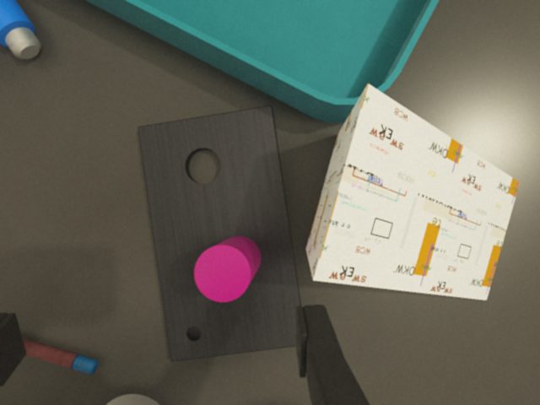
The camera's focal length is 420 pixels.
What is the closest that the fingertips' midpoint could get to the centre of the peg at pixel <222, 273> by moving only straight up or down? 22 mm
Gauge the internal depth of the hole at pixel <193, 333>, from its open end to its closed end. 6 mm
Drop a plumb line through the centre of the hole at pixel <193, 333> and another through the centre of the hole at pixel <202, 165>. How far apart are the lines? 101 mm
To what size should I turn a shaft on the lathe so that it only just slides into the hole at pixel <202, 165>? 22 mm
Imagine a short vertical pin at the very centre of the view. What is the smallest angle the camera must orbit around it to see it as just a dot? 4°
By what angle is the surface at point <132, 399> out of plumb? 5°
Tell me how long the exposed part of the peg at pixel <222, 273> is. 57 mm
